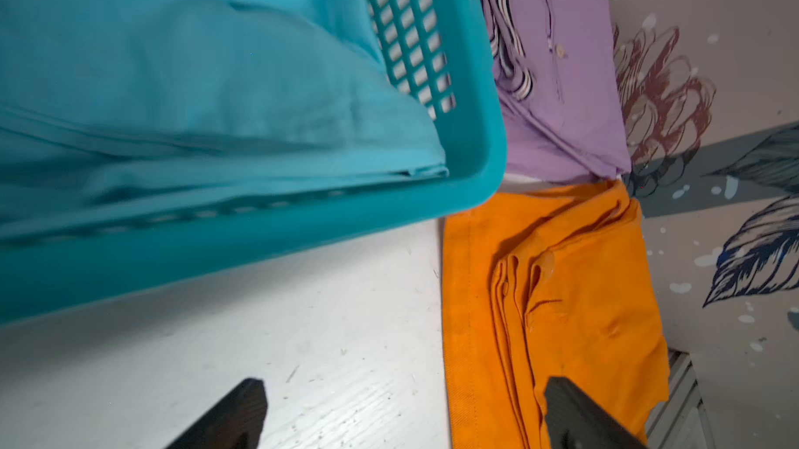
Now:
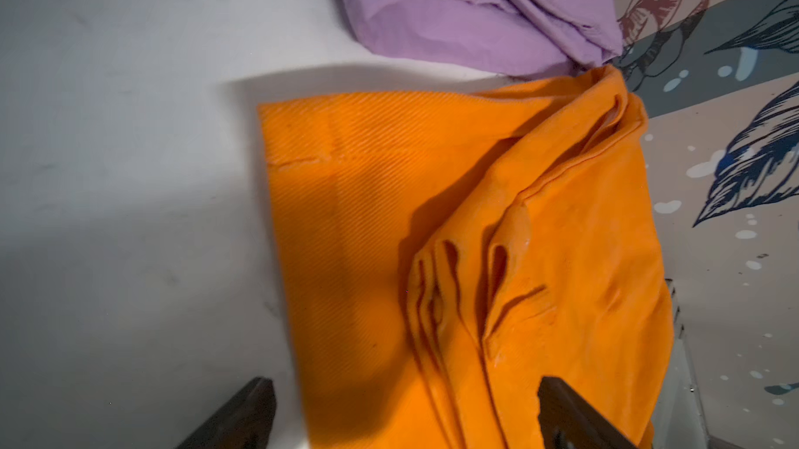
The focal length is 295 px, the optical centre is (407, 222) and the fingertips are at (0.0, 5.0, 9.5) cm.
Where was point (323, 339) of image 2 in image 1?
[455, 290]
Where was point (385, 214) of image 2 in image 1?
[487, 241]
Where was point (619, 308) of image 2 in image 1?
[617, 338]
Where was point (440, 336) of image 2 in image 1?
[504, 303]
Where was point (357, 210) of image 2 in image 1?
[477, 237]
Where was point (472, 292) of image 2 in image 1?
[522, 287]
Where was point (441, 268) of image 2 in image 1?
[509, 269]
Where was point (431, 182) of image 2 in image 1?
[507, 231]
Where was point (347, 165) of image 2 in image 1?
[475, 218]
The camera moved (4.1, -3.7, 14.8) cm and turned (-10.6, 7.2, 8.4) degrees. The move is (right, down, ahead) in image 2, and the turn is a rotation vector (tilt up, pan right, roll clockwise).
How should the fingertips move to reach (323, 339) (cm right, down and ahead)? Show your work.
In image 1: (455, 290)
Lens distortion: small
Corrected for the turn = (455, 290) rotated by (10.6, -7.2, -8.4) degrees = (422, 229)
Disparity in y = 229 − 339 = -110 px
Pixels from centre = 229 − 222 = 7 px
Depth = (focal length × move down − pixels from centre × move ahead) ÷ disparity = (295 × (-3.7) − 7 × 14.8) ÷ (-110) = (-1091.5 − 103.6) ÷ (-110) = -1195.1 ÷ (-110) = 10.9 cm
Right of the camera ≈ -3.1 cm
Down from the camera ≈ 4.0 cm
From the fingertips = (right, down, depth) − fingertips = (-3.1, 4.0, 10.9) − (0.0, 5.0, 9.5) = (-3.1, -1.0, 1.4) cm
Between the fingers? no
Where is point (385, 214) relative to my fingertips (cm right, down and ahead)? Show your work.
In image 1: (487, 241)
Lens distortion: small
Corrected for the turn = (487, 241) rotated by (10.6, -7.2, -8.4) degrees = (447, 178)
Disparity in x = 447 − 385 = 62 px
Pixels from centre = 447 − 407 = 40 px
Depth = (focal length × move right − pixels from centre × move ahead) ÷ disparity = (295 × 4.1 − 40 × 14.8) ÷ 62 = (1209.5 − 592) ÷ 62 = 617.5 ÷ 62 = 10.0 cm
Right of the camera = (x − centre x) × depth ÷ focal length = (385 − 407) × 10.0 ÷ 295 = -0.7 cm
Down from the camera = (y − centre y) × depth ÷ focal length = (214 − 222) × 10.0 ÷ 295 = -0.3 cm
From the fingertips = (right, down, depth) − fingertips = (-0.7, -0.3, 10.0) − (0.0, 5.0, 9.5) = (-0.7, -5.3, 0.5) cm
Between the fingers? no
